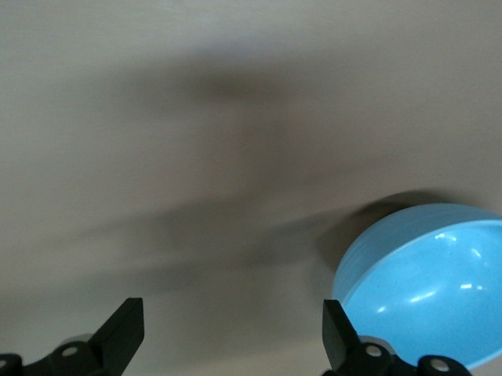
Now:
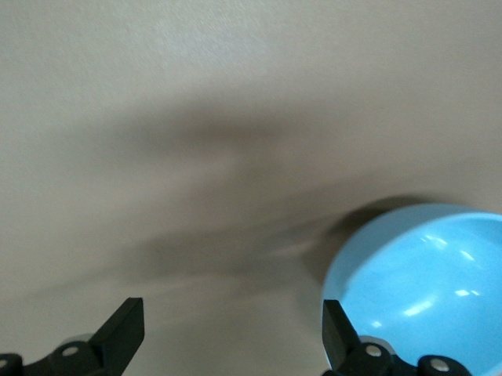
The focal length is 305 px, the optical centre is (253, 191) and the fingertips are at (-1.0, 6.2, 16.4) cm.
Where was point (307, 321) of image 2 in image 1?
[316, 299]
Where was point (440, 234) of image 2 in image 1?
[452, 233]
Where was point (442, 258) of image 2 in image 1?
[452, 253]
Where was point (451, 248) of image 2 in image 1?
[461, 245]
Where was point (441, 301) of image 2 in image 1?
[446, 292]
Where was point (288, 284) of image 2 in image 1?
[299, 262]
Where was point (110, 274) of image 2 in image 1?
[118, 241]
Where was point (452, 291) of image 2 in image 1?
[457, 284]
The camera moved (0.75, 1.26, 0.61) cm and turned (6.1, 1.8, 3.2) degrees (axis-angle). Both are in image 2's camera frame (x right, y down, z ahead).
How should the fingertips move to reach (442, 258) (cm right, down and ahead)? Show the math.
In image 1: (452, 253)
Lens distortion: small
With the camera's turn undone = (452, 253) rotated by (-6.1, -1.8, -3.2) degrees = (448, 275)
Shift in y = 275 − 258 = 17 px
Pixels from centre = 275 − 191 = 84 px
Depth = (focal length × move down − pixels from centre × move ahead) / shift = (305 × 1.26 − 84 × 0.61) / 17 = (384.3 − 51.24) / 17 = 333.06 / 17 = 19.6 cm
Right of the camera ≈ 12.3 cm
Down from the camera ≈ 4.4 cm
Offset = (right, down, depth) − fingertips = (12.3, 4.4, 19.6) − (-1.0, 6.2, 16.4) = (13.3, -1.8, 3.2) cm
Between the fingers? no
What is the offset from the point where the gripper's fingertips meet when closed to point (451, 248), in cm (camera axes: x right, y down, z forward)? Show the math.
In image 1: (461, 245)
Lens distortion: small
With the camera's turn undone = (461, 245) rotated by (-6.1, -1.8, -3.2) degrees = (455, 266)
Shift in y = 266 − 248 = 18 px
Pixels from centre = 266 − 191 = 75 px
Depth = (focal length × move down − pixels from centre × move ahead) / shift = (305 × 1.26 − 75 × 0.61) / 18 = (384.3 − 45.75) / 18 = 338.55 / 18 = 18.8 cm
Right of the camera = (x − centre x) × depth / focal length = (451 − 253) × 18.8 / 305 = 12.2 cm
Down from the camera = (y − centre y) × depth / focal length = (248 − 191) × 18.8 / 305 = 3.5 cm
Offset = (right, down, depth) − fingertips = (12.2, 3.5, 18.8) − (-1.0, 6.2, 16.4) = (13.2, -2.7, 2.4) cm
Between the fingers? no
